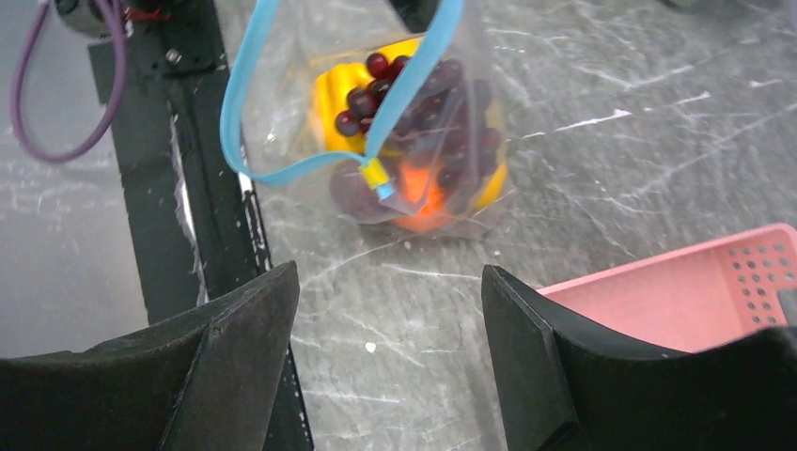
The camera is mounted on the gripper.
How far do the fingertips need to slide left or right to match up with the pink perforated plastic basket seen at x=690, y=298?
right by 319 mm
Q: how far are the fingertips from the bag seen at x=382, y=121?
about 95 mm
By how much should the gripper move forward to bring its tips level with the pink perforated plastic basket?
about 144 mm
